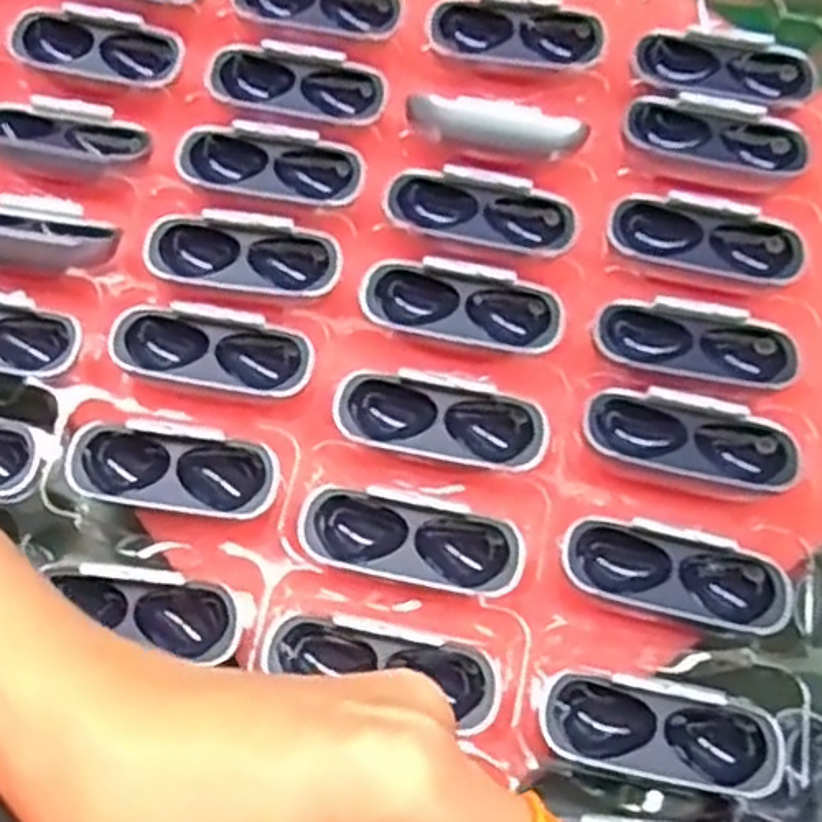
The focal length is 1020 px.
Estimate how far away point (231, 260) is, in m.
0.31
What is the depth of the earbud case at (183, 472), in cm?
29.3
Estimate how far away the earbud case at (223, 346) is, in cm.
30.5
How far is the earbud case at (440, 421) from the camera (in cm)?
29.5
